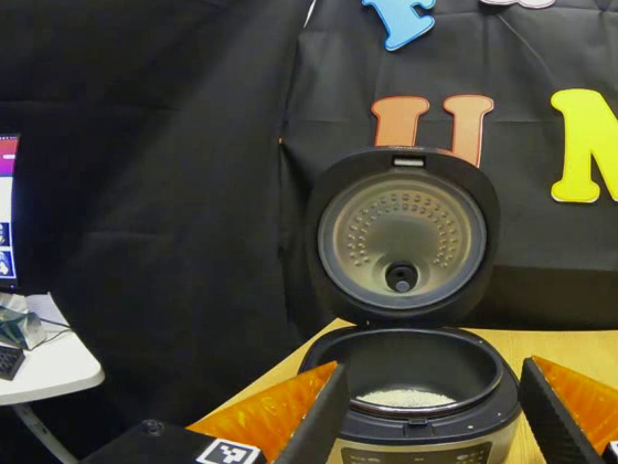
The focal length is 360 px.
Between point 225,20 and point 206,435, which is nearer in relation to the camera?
point 206,435

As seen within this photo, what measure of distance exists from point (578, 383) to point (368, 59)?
101.2cm

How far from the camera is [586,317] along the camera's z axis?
0.58 metres

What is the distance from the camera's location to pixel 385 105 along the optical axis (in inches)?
33.79

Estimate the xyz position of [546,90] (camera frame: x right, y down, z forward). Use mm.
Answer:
(511, -377, 596)

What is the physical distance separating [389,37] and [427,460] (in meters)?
1.06

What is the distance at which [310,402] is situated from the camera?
0.403 ft

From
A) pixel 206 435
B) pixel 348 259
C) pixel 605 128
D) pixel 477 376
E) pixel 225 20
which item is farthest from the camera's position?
pixel 225 20

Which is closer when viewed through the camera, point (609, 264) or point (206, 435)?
point (206, 435)

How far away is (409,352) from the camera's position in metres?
0.40

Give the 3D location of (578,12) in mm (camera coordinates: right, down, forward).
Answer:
(591, -633, 502)

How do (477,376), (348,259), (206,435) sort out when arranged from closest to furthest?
(206,435) < (477,376) < (348,259)

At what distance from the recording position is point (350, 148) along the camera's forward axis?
91.0cm

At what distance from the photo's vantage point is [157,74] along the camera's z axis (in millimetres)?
754

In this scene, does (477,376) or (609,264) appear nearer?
(477,376)

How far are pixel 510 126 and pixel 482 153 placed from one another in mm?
99

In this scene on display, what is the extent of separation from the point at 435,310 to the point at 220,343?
0.72 meters

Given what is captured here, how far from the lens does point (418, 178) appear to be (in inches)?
13.28

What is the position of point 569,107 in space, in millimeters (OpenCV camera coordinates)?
(549, -321, 564)

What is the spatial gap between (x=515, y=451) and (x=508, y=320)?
48.3cm

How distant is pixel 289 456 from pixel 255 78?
1033mm

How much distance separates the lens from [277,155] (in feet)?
3.32

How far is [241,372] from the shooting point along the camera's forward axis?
973 millimetres
